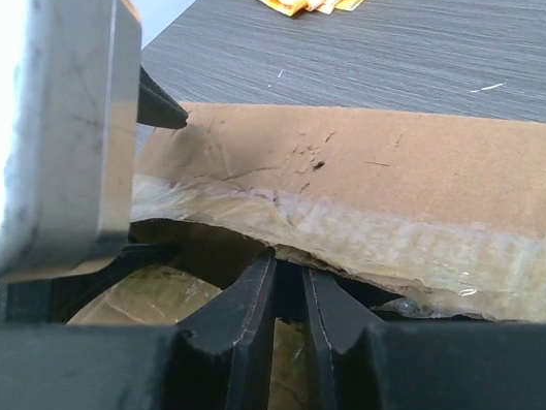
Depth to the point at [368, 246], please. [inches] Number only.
5.4

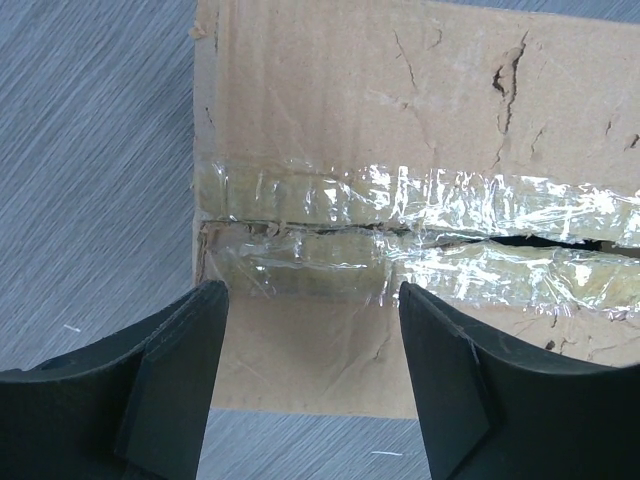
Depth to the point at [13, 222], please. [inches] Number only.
9.5

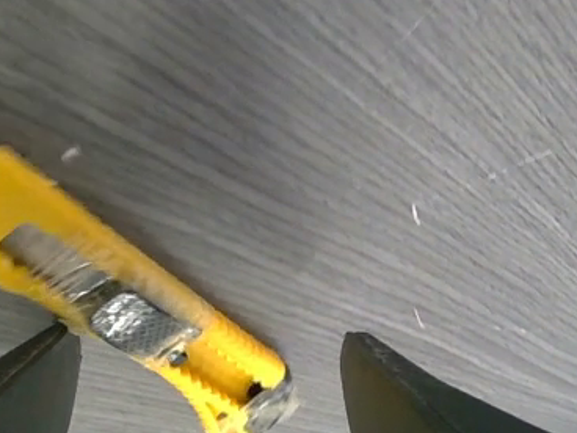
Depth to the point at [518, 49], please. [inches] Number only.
6.1

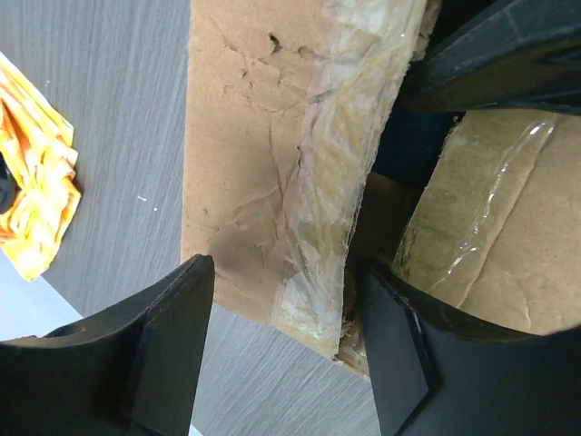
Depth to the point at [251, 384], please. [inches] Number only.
13.6

